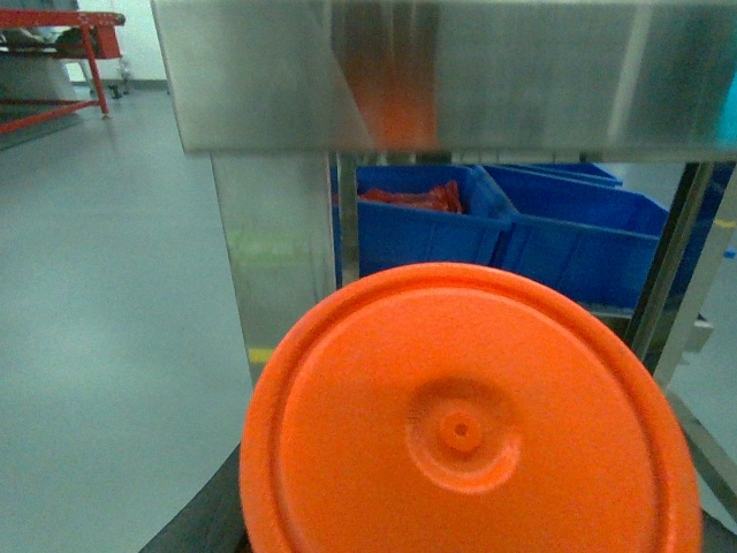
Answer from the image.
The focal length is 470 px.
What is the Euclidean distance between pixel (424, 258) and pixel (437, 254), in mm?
26 millimetres.
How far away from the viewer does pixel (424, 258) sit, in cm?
90.9 centimetres.
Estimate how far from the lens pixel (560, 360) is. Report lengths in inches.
2.6 inches.
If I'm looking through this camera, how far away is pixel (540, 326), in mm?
65 millimetres.
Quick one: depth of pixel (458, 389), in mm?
67 millimetres.
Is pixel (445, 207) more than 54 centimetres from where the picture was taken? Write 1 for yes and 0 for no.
1
